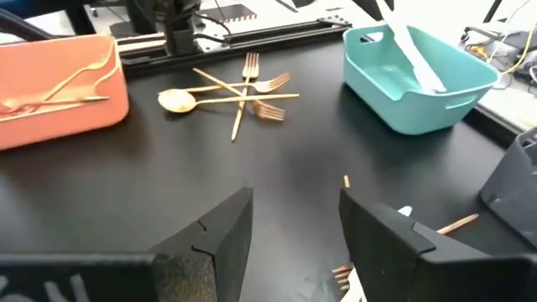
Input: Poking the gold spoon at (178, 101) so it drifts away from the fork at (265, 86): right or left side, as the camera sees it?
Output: Right.
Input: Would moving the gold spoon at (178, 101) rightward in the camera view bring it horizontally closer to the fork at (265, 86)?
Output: Yes.
